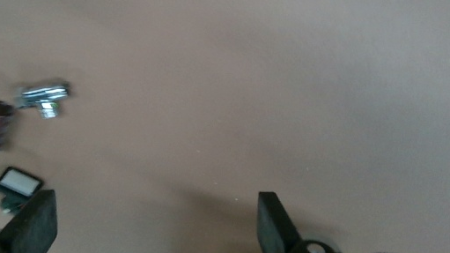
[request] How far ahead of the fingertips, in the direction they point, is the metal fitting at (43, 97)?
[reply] 8.6 inches
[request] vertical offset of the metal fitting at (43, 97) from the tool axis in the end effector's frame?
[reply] 1.0 inches up
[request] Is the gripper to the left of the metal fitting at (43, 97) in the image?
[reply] No
